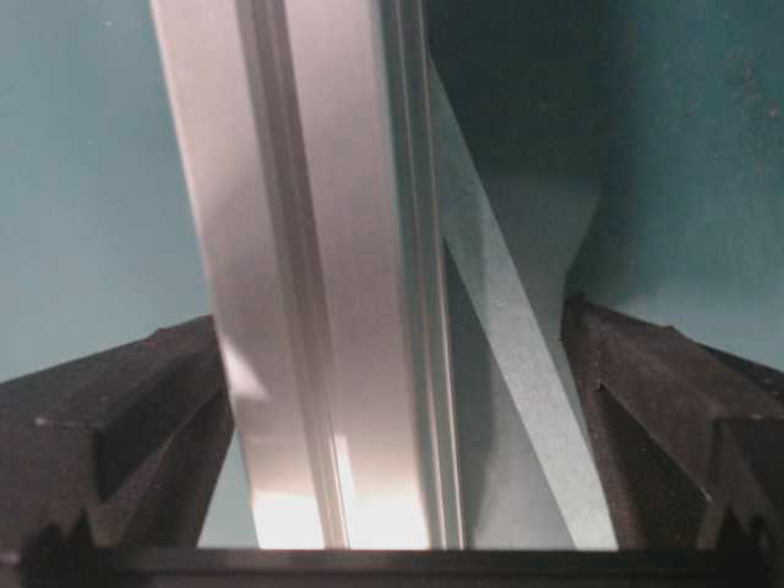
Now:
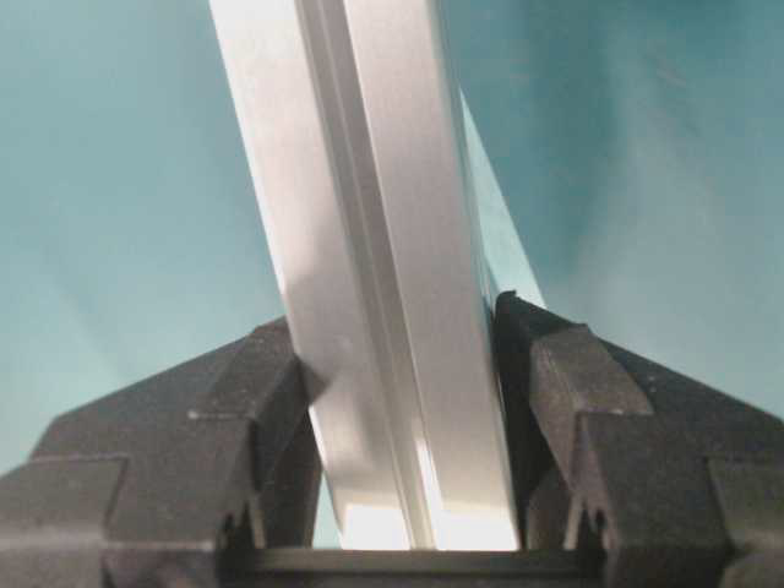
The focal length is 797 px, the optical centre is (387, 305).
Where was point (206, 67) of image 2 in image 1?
[72, 78]
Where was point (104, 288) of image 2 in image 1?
out of view
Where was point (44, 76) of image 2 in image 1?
out of view
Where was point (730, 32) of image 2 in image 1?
out of view
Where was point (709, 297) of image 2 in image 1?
out of view
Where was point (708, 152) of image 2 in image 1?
out of view
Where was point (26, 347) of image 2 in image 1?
out of view
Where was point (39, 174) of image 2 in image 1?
out of view
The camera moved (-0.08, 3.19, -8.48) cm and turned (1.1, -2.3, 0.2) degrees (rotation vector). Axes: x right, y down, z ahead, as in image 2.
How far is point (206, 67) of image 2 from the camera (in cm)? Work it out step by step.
Match in image 1: (72, 78)
Lens distortion: small
Corrected for the turn = (72, 78) rotated by (-1.1, 2.3, -0.2) degrees = (109, 99)
Parallax in x = 109 - 206 = -97 px
Pixels from centre = 109 - 387 = -278 px
Depth = (focal length · move right - pixels from centre · move ahead) / parallax = (797 · (-0.08) - (-278) · (-8.48)) / (-97) = (-63.76 - 2357.44) / (-97) = -2421.2 / (-97) = 25.0 cm
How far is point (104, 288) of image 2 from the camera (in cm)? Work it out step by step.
Match in image 1: out of view, so can't triangulate
Depth ≈ 28.8 cm
